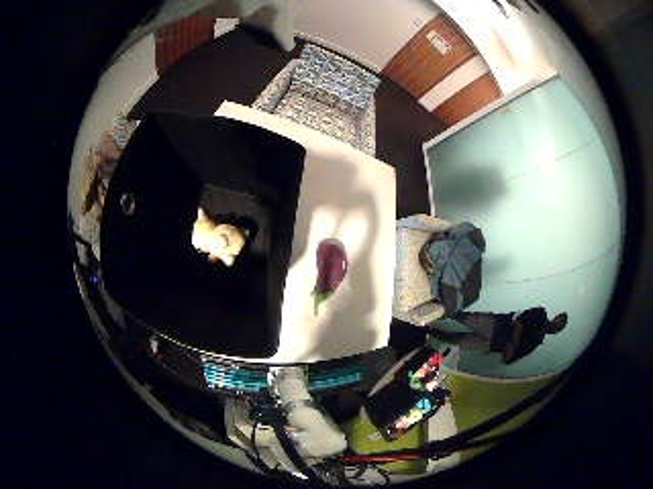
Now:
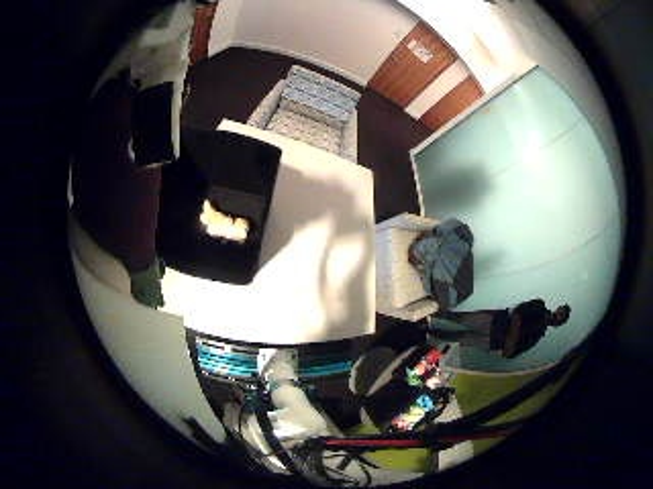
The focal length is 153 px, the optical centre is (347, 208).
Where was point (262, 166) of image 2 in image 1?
[273, 166]
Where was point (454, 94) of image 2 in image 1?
[470, 90]
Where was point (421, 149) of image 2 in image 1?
[435, 144]
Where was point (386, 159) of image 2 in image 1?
[400, 152]
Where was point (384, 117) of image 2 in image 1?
[398, 107]
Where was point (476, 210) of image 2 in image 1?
[488, 213]
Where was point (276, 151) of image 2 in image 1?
[299, 150]
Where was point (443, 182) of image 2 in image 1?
[456, 181]
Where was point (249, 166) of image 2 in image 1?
[256, 165]
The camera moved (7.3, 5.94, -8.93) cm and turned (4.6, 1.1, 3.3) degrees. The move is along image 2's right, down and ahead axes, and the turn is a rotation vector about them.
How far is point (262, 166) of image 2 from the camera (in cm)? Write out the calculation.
In image 1: (273, 166)
Lens distortion: too large to triangulate
Depth: about 34.2 cm
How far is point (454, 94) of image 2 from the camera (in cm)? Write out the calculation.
In image 1: (470, 90)
Lens distortion: too large to triangulate
Depth: about 283.2 cm
